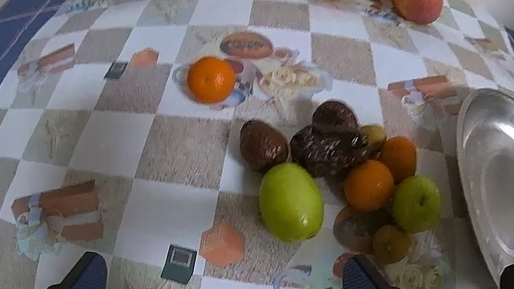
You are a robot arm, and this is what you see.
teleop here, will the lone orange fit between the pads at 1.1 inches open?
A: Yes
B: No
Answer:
B: No
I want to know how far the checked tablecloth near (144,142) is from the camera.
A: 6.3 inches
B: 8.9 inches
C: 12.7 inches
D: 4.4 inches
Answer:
B: 8.9 inches
